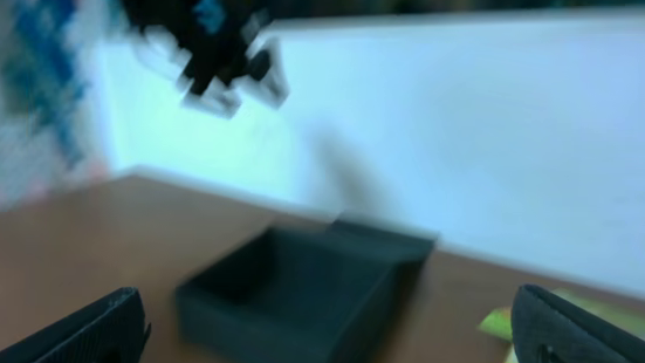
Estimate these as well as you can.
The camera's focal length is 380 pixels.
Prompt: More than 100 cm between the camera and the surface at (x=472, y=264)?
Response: No.

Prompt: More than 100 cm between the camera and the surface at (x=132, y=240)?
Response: No.

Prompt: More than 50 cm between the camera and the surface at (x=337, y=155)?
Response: Yes.

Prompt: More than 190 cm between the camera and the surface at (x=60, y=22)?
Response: No.

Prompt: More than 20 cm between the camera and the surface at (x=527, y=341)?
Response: No.

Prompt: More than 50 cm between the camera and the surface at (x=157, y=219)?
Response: Yes.

